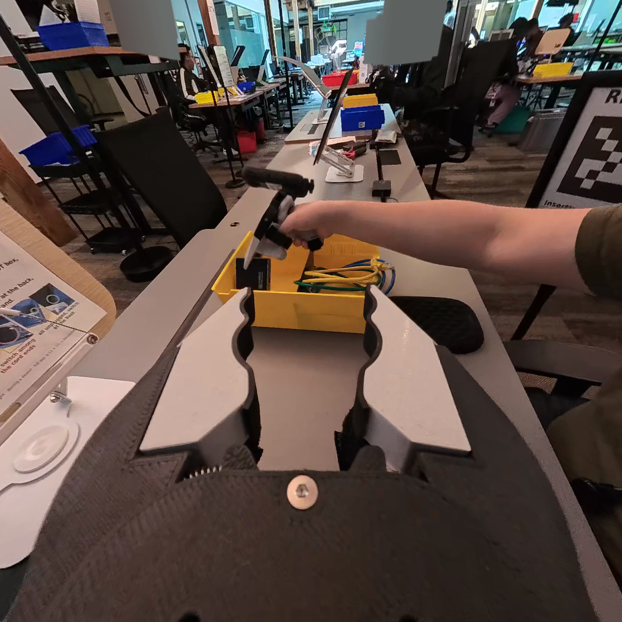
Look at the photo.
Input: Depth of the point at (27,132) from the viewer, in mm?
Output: 3693 millimetres.
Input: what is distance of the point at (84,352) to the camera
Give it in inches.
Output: Maybe 12.5 inches.
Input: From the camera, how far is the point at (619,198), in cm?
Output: About 55.4 centimetres from the camera.
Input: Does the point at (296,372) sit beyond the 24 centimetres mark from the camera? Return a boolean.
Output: True
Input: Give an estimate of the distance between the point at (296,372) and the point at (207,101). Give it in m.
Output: Around 4.479 metres.
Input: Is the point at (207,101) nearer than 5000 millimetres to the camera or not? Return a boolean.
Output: True
